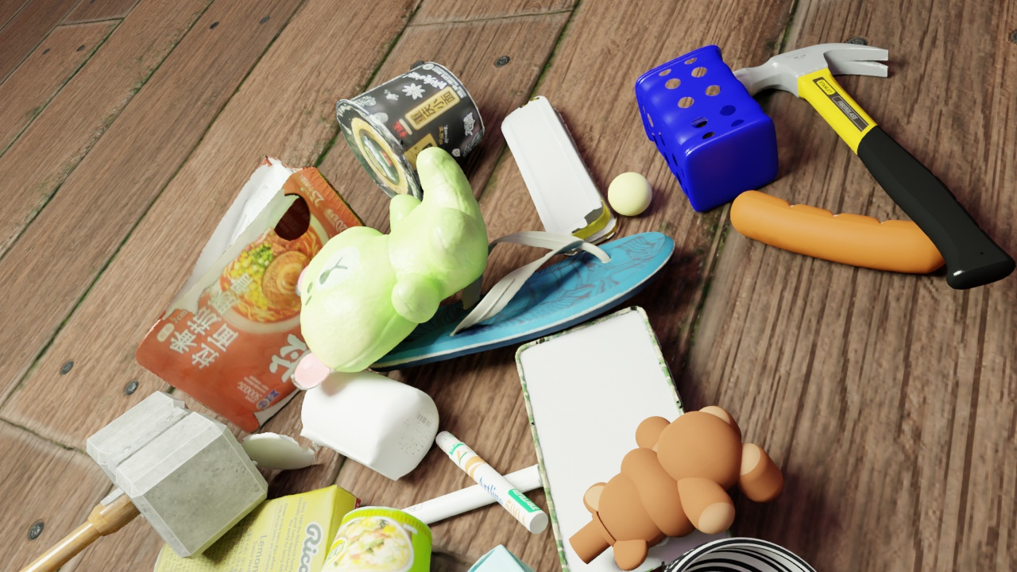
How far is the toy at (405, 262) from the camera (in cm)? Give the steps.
Edges: (291, 377), (474, 198)
True size parallel to the image plane ~ 21.5 cm
Size in the image = sqrt((474 - 291)**2 + (377 - 198)**2) = 256 px
Focal length ~ 730 px
Distance = focal length * true size / size in the image = 730 * 21.5 / 256 = 61.3 cm
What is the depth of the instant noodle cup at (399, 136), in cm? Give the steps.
Edges: (355, 157), (473, 99)
True size parallel to the image plane ~ 14.2 cm
Size in the image = sqrt((473 - 355)**2 + (157 - 99)**2) = 131 px
Distance = focal length * true size / size in the image = 730 * 14.2 / 131 = 79.1 cm
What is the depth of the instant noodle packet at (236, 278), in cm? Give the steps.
Edges: (334, 188), (195, 400)
True size parallel to the image plane ~ 23.8 cm
Size in the image = sqrt((334 - 195)**2 + (400 - 188)**2) = 254 px
Distance = focal length * true size / size in the image = 730 * 23.8 / 254 = 68.4 cm
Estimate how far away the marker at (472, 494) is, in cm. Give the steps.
Edges: (415, 517), (540, 475)
True size parallel to the image plane ~ 10.3 cm
Size in the image = sqrt((540 - 415)**2 + (517 - 475)**2) = 132 px
Distance = focal length * true size / size in the image = 730 * 10.3 / 132 = 57.0 cm
